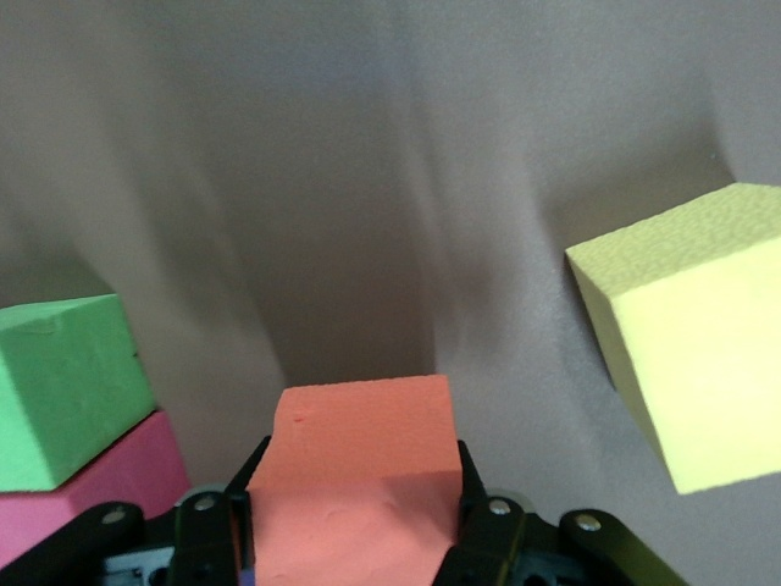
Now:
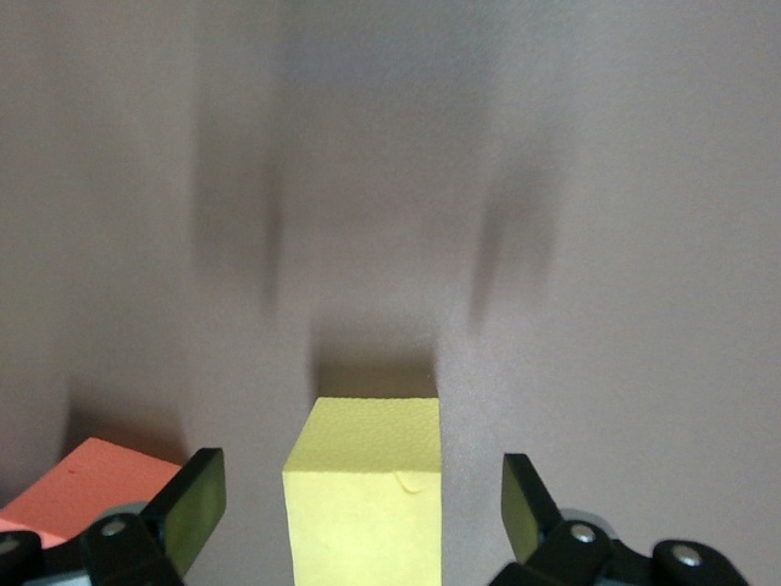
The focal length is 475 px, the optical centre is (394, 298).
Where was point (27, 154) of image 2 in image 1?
[135, 94]
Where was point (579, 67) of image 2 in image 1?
out of view
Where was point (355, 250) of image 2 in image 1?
[556, 21]
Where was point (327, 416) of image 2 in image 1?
[600, 252]
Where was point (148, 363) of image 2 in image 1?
[340, 291]
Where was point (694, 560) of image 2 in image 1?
on the gripper
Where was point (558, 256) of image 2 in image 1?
out of view
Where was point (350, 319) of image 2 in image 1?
[577, 121]
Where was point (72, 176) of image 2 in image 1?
[187, 96]
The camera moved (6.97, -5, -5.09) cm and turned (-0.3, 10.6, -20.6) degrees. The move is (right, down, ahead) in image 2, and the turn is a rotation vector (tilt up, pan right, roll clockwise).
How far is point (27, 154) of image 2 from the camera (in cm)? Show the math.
Same point in image 1: (135, 94)
Lens distortion: small
Corrected for the turn = (135, 94) rotated by (0.3, -10.6, 20.6) degrees = (113, -36)
Disparity in y = -36 - 154 = -190 px
Pixels from centre = -36 - 298 = -334 px
Depth = (focal length * move down - pixels from centre * move ahead) / disparity = (475 * (-5) - (-334) * (-5.09)) / (-190) = (-2375 - 1700.06) / (-190) = -4075.06 / (-190) = 21.4 cm
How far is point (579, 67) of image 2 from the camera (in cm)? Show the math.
Same point in image 1: out of view, so can't triangulate
Depth ~ 18.6 cm
